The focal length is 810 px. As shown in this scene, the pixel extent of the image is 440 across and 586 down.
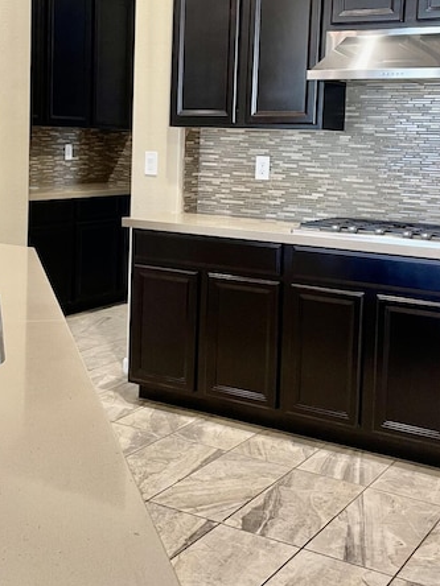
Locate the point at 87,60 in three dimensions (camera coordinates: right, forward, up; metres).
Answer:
(-1.00, 6.00, 1.77)

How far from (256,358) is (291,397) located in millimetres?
235

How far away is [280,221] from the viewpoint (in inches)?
165

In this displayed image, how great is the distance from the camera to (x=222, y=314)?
3.87 metres

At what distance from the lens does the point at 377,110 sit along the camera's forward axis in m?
3.89

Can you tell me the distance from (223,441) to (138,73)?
6.48 feet

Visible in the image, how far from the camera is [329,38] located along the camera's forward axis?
3602mm

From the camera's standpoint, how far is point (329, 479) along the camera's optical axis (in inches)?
132

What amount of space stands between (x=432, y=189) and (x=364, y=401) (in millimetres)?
1045

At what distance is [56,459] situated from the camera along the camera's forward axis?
3.30 ft

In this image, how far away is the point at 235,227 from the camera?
12.4 ft

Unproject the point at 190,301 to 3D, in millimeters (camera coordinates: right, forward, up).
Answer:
(-142, 3943, -37)

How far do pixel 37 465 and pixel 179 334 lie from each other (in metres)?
3.03

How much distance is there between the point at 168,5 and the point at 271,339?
1823 millimetres

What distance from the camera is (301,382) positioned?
3722 mm

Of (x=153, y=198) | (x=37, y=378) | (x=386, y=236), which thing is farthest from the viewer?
(x=153, y=198)

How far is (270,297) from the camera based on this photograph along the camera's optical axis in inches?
147

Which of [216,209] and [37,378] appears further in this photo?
[216,209]

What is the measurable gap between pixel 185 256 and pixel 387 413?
1164 mm

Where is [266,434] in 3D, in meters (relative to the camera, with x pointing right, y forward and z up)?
(0.21, 3.82, -0.64)

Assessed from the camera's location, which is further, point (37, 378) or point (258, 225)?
point (258, 225)

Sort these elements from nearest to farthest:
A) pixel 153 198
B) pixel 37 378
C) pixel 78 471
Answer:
pixel 78 471 → pixel 37 378 → pixel 153 198

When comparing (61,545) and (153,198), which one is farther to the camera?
(153,198)
